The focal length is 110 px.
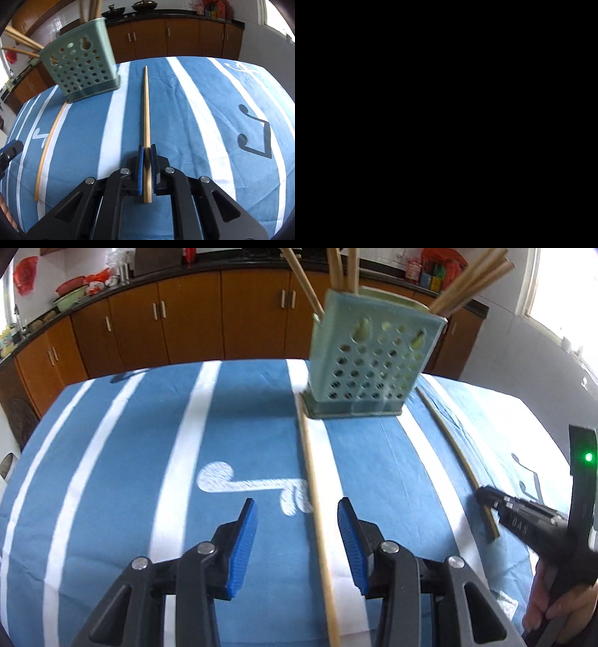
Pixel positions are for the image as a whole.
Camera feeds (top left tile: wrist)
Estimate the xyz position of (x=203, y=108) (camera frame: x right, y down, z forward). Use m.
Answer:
(0.085, -0.017, 0.158)

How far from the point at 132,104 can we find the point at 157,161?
11.6 cm

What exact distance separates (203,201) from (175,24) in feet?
4.53

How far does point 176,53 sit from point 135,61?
1.16 meters

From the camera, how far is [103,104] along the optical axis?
7.57 inches

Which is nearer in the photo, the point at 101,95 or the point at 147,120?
the point at 147,120

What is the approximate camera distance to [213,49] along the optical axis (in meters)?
1.08

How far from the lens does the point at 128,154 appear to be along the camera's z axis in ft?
0.42

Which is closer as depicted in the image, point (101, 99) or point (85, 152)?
point (85, 152)

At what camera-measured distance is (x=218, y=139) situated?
0.406ft

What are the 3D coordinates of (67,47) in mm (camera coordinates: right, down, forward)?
(-127, -116, 120)

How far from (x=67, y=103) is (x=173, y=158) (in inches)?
9.92

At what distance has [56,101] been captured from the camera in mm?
236

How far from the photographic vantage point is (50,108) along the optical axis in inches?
8.71

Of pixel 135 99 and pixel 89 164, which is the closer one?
pixel 89 164

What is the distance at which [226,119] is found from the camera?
140 millimetres

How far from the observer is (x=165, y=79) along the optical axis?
0.704 ft
